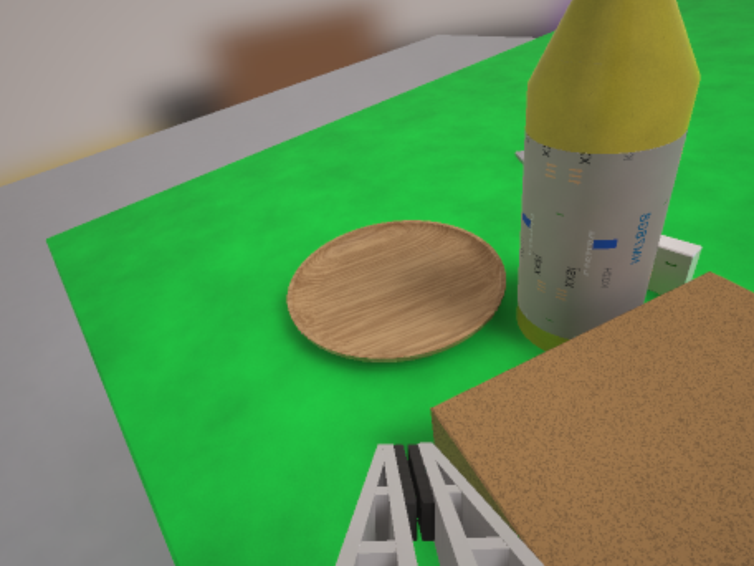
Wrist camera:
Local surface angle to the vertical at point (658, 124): 0 degrees
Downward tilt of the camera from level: 38 degrees
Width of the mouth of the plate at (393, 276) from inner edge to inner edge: 143 millimeters
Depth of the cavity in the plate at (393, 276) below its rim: 11 millimeters
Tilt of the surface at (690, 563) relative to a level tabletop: 0 degrees
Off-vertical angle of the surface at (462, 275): 90 degrees
